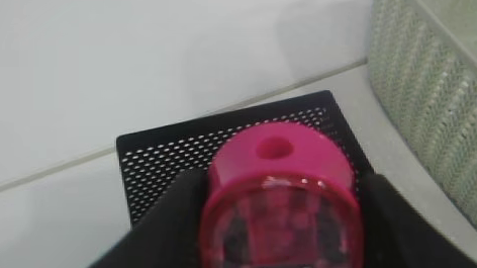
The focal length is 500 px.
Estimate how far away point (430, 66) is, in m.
0.239
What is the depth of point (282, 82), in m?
0.316
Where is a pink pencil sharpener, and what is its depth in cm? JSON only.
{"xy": [283, 228], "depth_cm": 10.2}
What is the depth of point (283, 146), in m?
0.105
